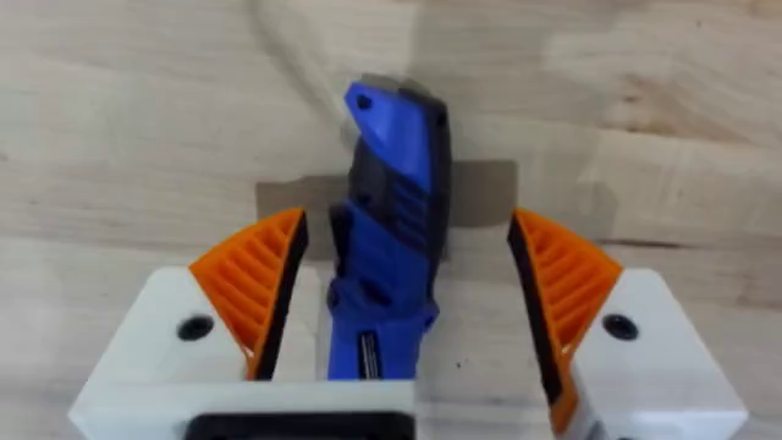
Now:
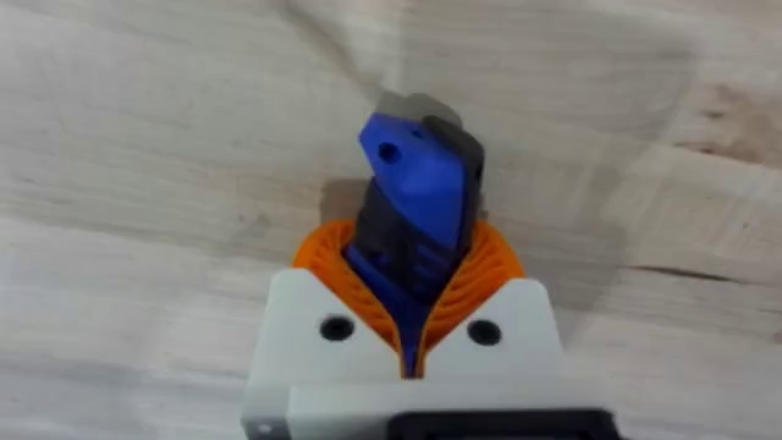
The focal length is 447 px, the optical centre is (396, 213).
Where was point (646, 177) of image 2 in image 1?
[588, 157]
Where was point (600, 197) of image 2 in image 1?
[553, 177]
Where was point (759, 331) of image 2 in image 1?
[722, 295]
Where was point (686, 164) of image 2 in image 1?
[618, 142]
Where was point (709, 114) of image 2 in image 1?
[625, 99]
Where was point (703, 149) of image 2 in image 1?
[629, 129]
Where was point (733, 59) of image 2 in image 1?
[633, 54]
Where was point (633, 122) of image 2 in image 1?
[567, 111]
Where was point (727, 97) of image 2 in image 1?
[637, 84]
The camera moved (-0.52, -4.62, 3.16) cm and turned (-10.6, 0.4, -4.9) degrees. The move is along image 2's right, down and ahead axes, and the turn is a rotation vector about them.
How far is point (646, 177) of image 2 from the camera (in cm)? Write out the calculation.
Match in image 1: (588, 157)
Lens distortion: small
Corrected for the turn = (588, 157) rotated by (10.6, -0.4, 4.9) degrees = (599, 88)
Parallax in y = 88 - 177 = -89 px
Pixels from centre = 88 - 213 = -125 px
Depth = (focal length * move down - pixels from centre * move ahead) / parallax = (447 * (-4.62) - (-125) * 3.16) / (-89) = (-2065.14 - (-395)) / (-89) = -1670.14 / (-89) = 18.8 cm
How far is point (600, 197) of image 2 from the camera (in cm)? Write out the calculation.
Match in image 1: (553, 177)
Lens distortion: small
Corrected for the turn = (553, 177) rotated by (10.6, -0.4, 4.9) degrees = (560, 106)
Parallax in y = 106 - 197 = -91 px
Pixels from centre = 106 - 213 = -107 px
Depth = (focal length * move down - pixels from centre * move ahead) / parallax = (447 * (-4.62) - (-107) * 3.16) / (-91) = (-2065.14 - (-338.12)) / (-91) = -1727.02 / (-91) = 19.0 cm
